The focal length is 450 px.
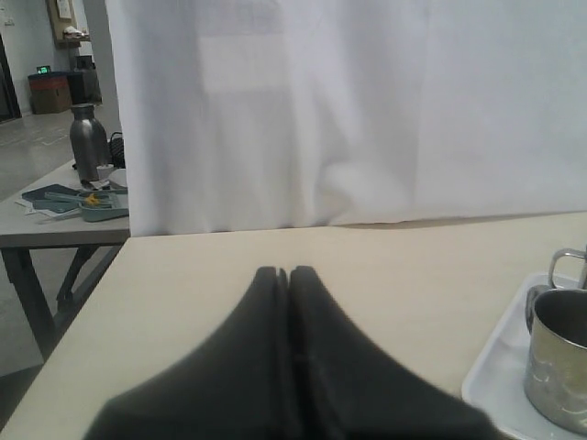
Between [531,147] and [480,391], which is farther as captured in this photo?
[531,147]

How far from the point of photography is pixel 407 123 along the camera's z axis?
0.660 meters

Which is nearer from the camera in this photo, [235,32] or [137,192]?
[235,32]

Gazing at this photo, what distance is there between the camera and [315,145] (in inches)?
26.52

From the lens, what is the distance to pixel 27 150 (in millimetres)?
3851

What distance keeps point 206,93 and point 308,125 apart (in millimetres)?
161

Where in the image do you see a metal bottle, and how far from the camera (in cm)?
(88, 142), 111.4 cm

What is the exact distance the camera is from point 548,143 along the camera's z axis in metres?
0.674

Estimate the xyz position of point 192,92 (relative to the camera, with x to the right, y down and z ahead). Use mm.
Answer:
(-149, -161, 680)

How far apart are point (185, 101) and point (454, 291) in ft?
1.511

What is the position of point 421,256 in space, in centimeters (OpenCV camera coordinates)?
(17.6, 7.7, 61.2)

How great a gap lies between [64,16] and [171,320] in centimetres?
492.8

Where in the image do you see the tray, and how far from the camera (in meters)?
(494, 379), 0.399 meters

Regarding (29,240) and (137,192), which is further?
(29,240)

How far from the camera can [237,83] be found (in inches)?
26.43

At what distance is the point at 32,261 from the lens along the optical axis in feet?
3.548

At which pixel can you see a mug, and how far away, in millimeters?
(559, 366), 343 millimeters

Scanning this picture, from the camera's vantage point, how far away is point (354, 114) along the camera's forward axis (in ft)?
2.162

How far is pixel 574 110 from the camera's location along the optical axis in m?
0.659

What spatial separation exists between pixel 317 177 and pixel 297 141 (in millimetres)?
63
